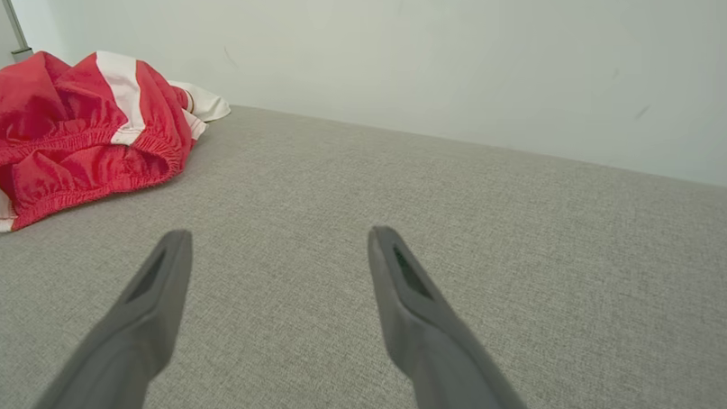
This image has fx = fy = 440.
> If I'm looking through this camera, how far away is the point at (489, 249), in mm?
272 mm.
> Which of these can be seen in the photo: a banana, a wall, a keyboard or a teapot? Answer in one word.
Wall
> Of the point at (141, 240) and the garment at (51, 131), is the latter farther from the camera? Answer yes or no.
Yes.
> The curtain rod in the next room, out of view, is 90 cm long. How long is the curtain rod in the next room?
90 cm
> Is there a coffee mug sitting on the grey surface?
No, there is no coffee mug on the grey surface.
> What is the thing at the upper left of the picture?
It is a crumpled piece of red and white fabric that looks like a garment.
